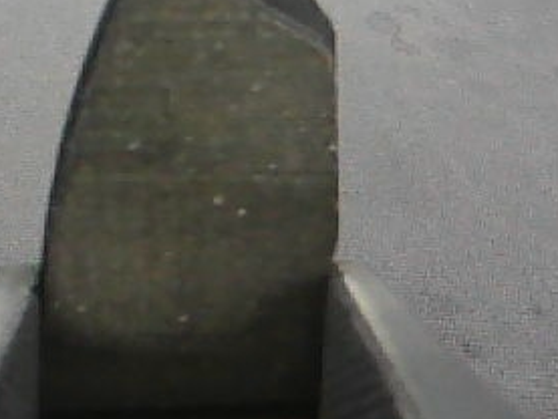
**Which is the closer of the two, the point at <95, 391> or the point at <21, 9>?**
The point at <95, 391> is nearer.

**Report the depth value at the point at <154, 349>.**
11.8 cm.

**The point at <538, 176> vs the point at <319, 192>: is the first one nearer the camera? (yes/no)**
no

**What's the camera's distance to the point at <69, 150>?**
Close to 11.4 cm.

**Is the point at <176, 113> in excess of 8 cm from the lens? (yes/no)**
yes

